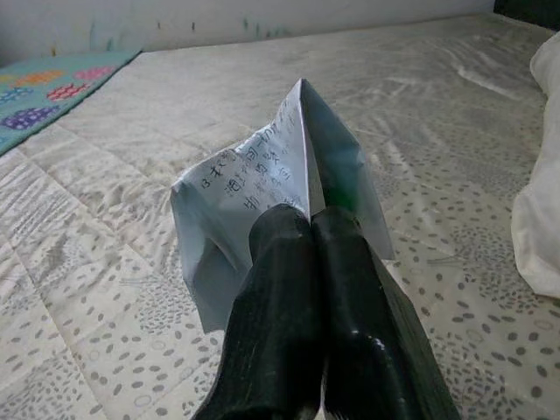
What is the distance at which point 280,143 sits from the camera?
0.122 m

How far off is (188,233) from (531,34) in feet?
3.914

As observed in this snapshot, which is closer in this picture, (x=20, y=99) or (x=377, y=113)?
(x=377, y=113)

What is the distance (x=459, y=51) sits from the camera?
0.917 m

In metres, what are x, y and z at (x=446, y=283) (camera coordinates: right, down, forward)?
(0.148, 0.070, 0.318)

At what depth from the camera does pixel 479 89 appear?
0.700 meters

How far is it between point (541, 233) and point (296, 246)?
0.307 m

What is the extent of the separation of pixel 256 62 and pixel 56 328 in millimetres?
880

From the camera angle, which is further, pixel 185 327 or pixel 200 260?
pixel 185 327

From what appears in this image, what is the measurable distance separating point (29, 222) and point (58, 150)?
23.9 centimetres

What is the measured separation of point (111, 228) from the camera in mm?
439

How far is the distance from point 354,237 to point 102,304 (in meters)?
0.332

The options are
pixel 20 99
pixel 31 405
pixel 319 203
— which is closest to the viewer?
pixel 319 203

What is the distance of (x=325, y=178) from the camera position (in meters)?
0.120

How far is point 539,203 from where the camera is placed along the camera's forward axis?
0.301 m

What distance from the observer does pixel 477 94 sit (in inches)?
26.77

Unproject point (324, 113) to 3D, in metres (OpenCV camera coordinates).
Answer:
(0.014, -0.030, 0.115)

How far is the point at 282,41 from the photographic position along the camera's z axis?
1.212 metres

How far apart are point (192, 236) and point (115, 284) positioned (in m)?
0.286

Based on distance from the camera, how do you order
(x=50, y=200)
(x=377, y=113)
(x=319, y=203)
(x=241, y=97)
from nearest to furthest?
(x=319, y=203), (x=50, y=200), (x=377, y=113), (x=241, y=97)

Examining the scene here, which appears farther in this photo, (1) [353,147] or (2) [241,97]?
(2) [241,97]

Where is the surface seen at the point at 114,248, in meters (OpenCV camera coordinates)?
(-0.193, 0.049, 0.406)

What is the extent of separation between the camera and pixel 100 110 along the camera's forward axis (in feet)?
2.672
